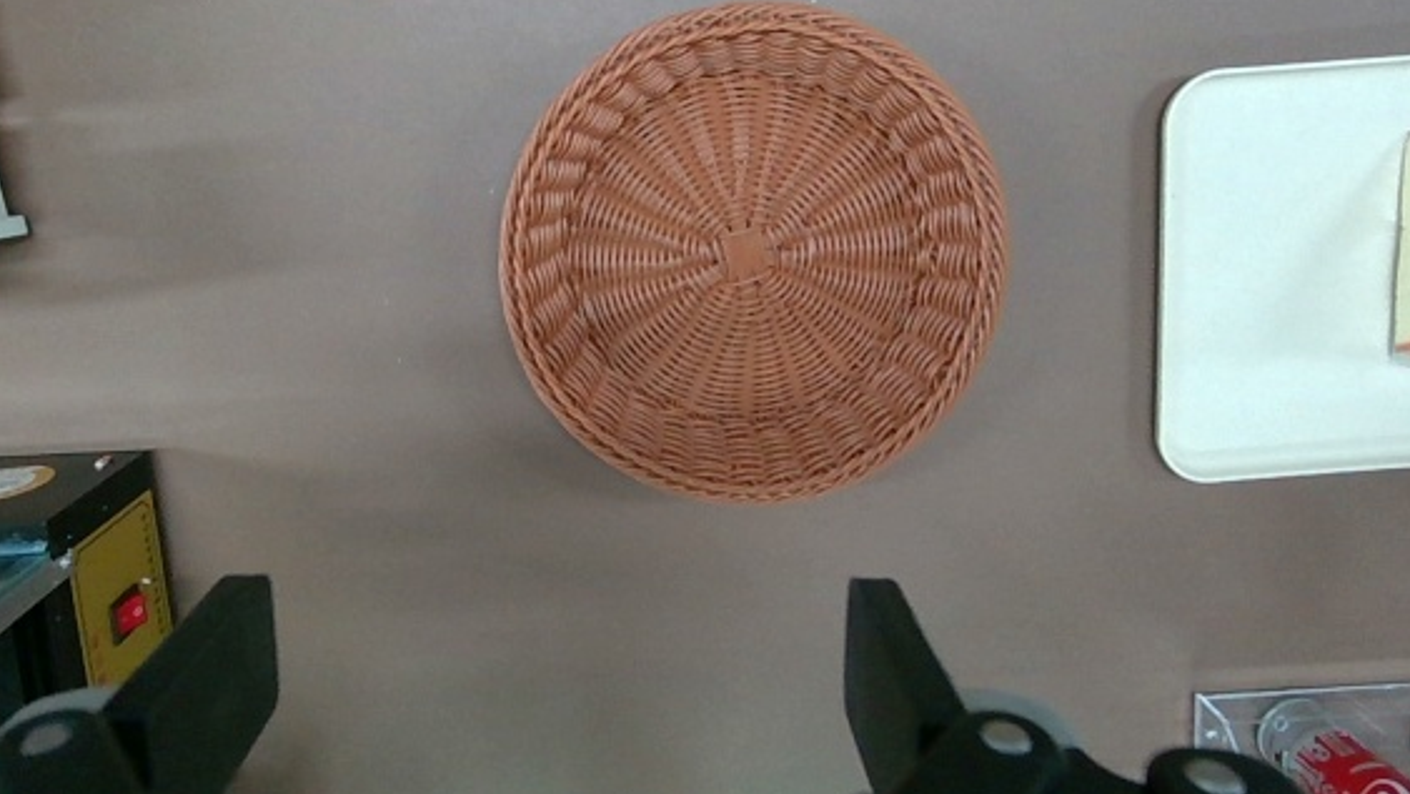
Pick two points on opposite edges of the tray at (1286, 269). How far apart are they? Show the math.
Actual size: about 26.6 cm
Edge pixels: (1294, 66), (1294, 474)
Apparent size = 474 - 66 = 408 px
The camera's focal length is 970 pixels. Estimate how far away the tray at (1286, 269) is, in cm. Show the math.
Depth = focal length * actual size / apparent size = 970 * 26.6 / 408 = 63.2 cm
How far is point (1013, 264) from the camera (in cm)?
61.7
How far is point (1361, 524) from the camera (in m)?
0.647
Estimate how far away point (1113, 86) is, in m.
0.597
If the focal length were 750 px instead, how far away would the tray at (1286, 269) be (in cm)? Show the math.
Depth = focal length * actual size / apparent size = 750 * 26.6 / 408 = 48.9 cm
